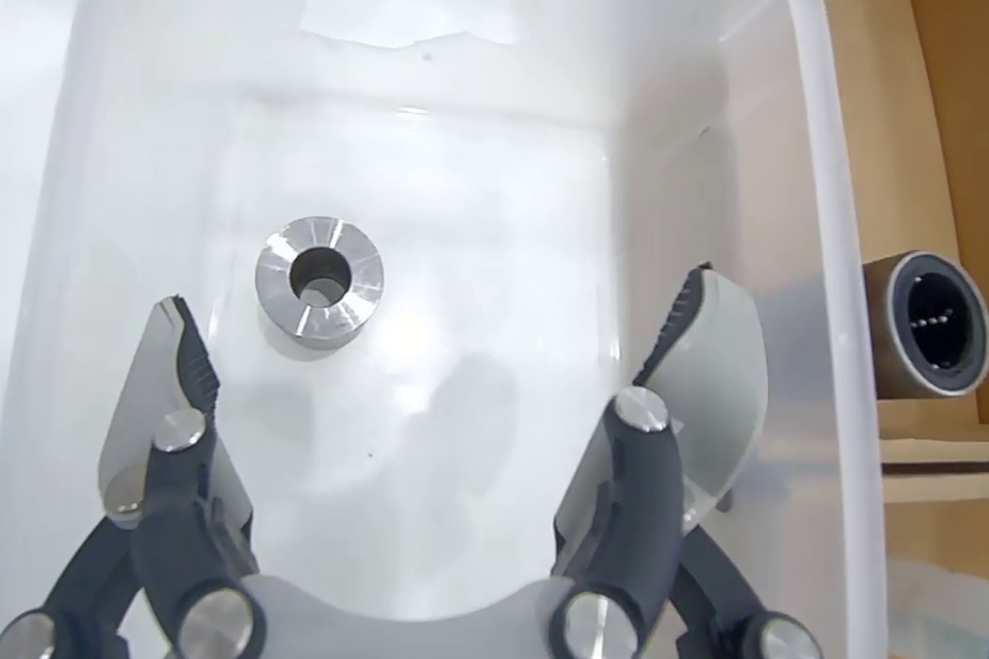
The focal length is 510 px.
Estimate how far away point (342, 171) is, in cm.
21.2
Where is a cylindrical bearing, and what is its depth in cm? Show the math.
Location: (317, 276)
Edges: (275, 323), (364, 233)
Size in the image = √((364 - 275)² + (323 - 233)²) = 127 px
Actual size ≈ 3.7 cm
Distance = focal length · actual size / size in the image = 510 · 3.7 / 127 = 14.9 cm
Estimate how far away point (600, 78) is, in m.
0.202
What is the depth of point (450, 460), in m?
0.198
